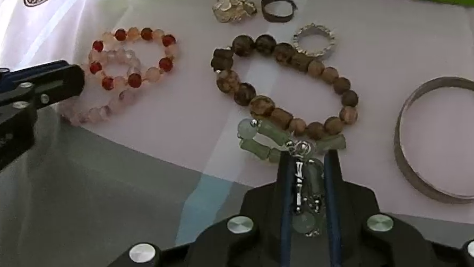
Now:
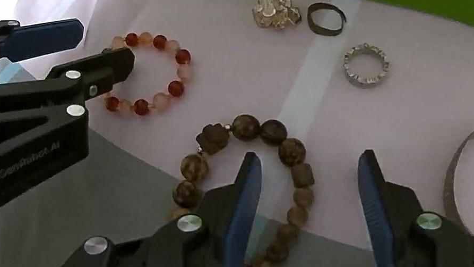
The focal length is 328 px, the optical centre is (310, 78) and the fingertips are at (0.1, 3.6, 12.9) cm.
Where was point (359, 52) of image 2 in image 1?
[307, 31]
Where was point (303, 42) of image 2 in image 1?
[258, 30]
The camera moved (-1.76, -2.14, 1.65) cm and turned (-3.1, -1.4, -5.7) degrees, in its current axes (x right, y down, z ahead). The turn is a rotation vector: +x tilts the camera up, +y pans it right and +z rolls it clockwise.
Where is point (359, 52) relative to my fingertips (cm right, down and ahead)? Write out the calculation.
Same point in image 1: (307, 31)
Lens distortion: small
Corrected for the turn = (307, 31) rotated by (3.1, 1.4, 5.7) degrees = (321, 13)
Parallax in y = 13 - 52 = -39 px
Pixels from centre = 13 - 78 = -65 px
Depth = (focal length * move down - pixels from centre * move ahead) / parallax = (328 * (-2.14) - (-65) * 1.65) / (-39) = (-701.92 - (-107.25)) / (-39) = -594.67 / (-39) = 15.2 cm
Right of the camera = (x - centre x) * depth / focal length = (359 - 310) * 15.2 / 328 = 2.3 cm
Down from the camera = (y - centre y) * depth / focal length = (52 - 78) * 15.2 / 328 = -1.2 cm
Offset = (right, down, depth) - fingertips = (2.3, -1.2, 15.2) - (0.1, 3.6, 12.9) = (2.2, -4.8, 2.3) cm
If I closed now, would that point be between the fingertips? no
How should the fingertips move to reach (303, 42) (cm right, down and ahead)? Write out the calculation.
Same point in image 1: (258, 30)
Lens distortion: small
Corrected for the turn = (258, 30) rotated by (3.1, 1.4, 5.7) degrees = (272, 7)
Parallax in y = 7 - 42 = -35 px
Pixels from centre = 7 - 78 = -71 px
Depth = (focal length * move down - pixels from centre * move ahead) / parallax = (328 * (-2.14) - (-71) * 1.65) / (-35) = (-701.92 - (-117.15)) / (-35) = -584.77 / (-35) = 16.7 cm
Right of the camera = (x - centre x) * depth / focal length = (303 - 310) * 16.7 / 328 = -0.4 cm
Down from the camera = (y - centre y) * depth / focal length = (42 - 78) * 16.7 / 328 = -1.8 cm
Offset = (right, down, depth) - fingertips = (-0.4, -1.8, 16.7) - (0.1, 3.6, 12.9) = (-0.5, -5.4, 3.8) cm
If I closed now, would that point be between the fingertips? no
